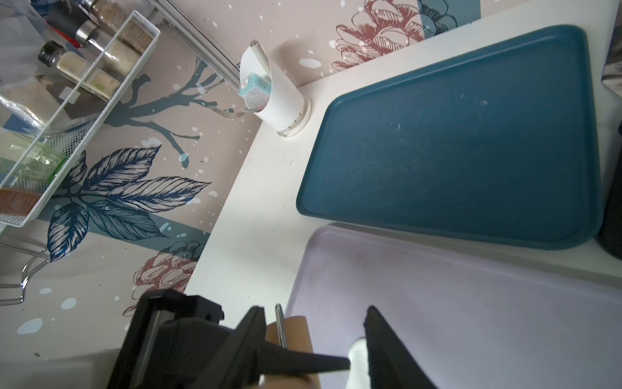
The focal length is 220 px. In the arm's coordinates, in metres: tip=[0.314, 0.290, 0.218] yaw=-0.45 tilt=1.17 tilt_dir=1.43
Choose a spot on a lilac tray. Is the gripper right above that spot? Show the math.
Lilac tray: at (495, 324)
Spot straight below the gripper: (427, 340)
Gap right in the picture ≈ 0.064 m
Gap up in the picture ≈ 0.010 m
Picture right, in the arm's axes = (cos(yaw), sin(yaw)) = (cos(-0.45), sin(-0.45)) = (0.900, -0.435)
Picture up, in the arm's axes = (-sin(yaw), cos(yaw)) = (0.435, 0.900)
Move = gap right × picture right + gap up × picture up = 0.064 × (0.900, -0.435) + 0.010 × (0.435, 0.900) = (0.062, -0.019) m
Goal = tip + move = (0.314, 0.290) + (0.062, -0.019) = (0.376, 0.271) m
Length of the move = √(0.062² + (-0.019)²) = 0.065 m
Lined up (within 0.02 m)? 0.065 ≥ 0.02, so no
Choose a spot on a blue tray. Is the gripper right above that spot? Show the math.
Blue tray: at (456, 150)
Spot straight below the gripper: (427, 340)
Gap right in the picture ≈ 0.095 m
Gap up in the picture ≈ 0.197 m
Picture right, in the arm's axes = (cos(yaw), sin(yaw)) = (cos(-0.45), sin(-0.45)) = (0.900, -0.435)
Picture up, in the arm's axes = (-sin(yaw), cos(yaw)) = (0.435, 0.900)
Move = gap right × picture right + gap up × picture up = 0.095 × (0.900, -0.435) + 0.197 × (0.435, 0.900) = (0.171, 0.136) m
Goal = tip + move = (0.314, 0.290) + (0.171, 0.136) = (0.485, 0.426) m
Length of the move = √(0.171² + 0.136²) = 0.218 m
Lined up (within 0.02 m)? 0.218 ≥ 0.02, so no
